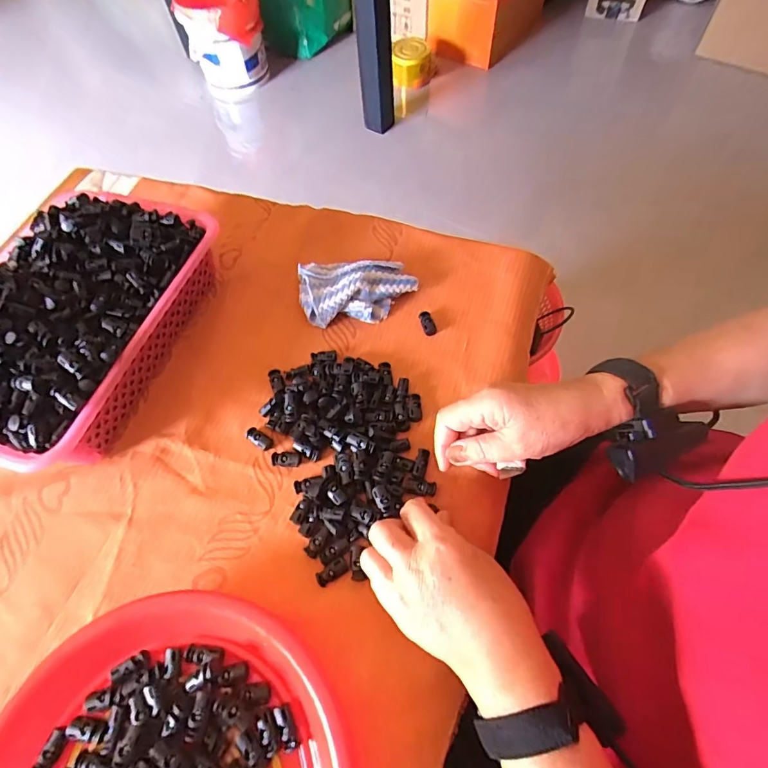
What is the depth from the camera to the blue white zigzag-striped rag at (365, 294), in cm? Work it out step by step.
Edges: (299, 295), (418, 289)
Real size across the view ≈ 13.3 cm
Size in the image = √((418 - 299)² + (295 - 289)²) = 119 px
Focal length ≈ 450 px
Distance = focal length × real size / size in the image = 450 × 13.3 / 119 = 50.3 cm
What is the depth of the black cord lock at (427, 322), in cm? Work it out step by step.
Edges: (422, 311), (433, 336)
Real size across the view ≈ 2.9 cm
Size in the image = √((433 - 422)² + (336 - 311)²) = 27 px
Distance = focal length × real size / size in the image = 450 × 2.9 / 27 = 48.3 cm
